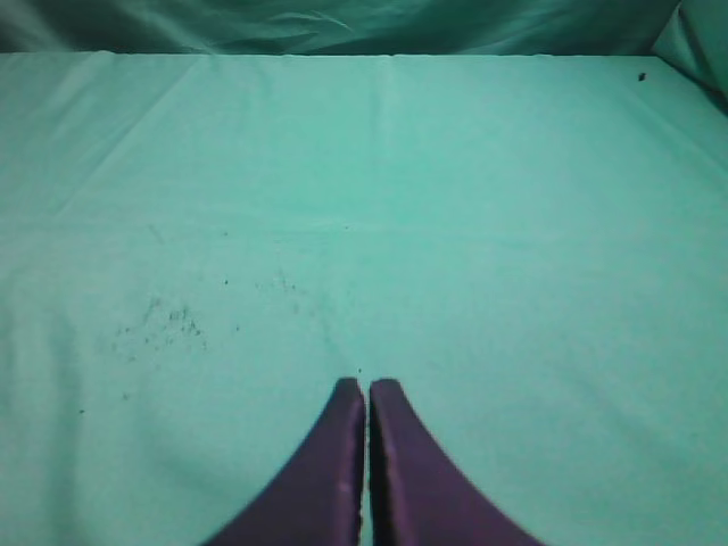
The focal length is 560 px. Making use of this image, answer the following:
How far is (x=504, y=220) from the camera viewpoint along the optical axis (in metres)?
0.375

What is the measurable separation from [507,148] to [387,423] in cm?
38.8

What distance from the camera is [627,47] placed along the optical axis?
1.898 ft

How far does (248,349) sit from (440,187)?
0.190m

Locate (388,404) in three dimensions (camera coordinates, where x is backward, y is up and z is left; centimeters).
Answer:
(-10.1, -2.7, -0.4)

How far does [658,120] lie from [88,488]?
0.474 m

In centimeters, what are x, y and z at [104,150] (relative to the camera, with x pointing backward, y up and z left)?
(-48.7, 8.8, 22.7)

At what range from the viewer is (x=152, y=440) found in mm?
260

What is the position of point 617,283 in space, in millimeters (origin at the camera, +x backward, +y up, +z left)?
(-321, -18, -143)

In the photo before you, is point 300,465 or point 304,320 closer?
point 300,465

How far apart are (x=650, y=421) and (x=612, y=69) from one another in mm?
410

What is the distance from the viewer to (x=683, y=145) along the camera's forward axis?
1.418ft

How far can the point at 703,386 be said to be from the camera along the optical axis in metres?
0.264

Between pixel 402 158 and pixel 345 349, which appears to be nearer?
pixel 345 349

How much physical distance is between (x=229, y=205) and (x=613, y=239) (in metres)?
0.263

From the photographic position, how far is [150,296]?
0.338 m

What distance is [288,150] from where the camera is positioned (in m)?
0.468

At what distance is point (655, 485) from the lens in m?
0.230

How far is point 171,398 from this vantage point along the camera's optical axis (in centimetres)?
27.8

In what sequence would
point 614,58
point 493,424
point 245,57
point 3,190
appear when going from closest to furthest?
1. point 493,424
2. point 3,190
3. point 614,58
4. point 245,57

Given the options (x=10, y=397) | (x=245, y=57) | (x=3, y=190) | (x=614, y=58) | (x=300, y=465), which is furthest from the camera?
(x=245, y=57)

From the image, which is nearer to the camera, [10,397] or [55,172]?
[10,397]

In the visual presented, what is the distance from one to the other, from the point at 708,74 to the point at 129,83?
563 mm
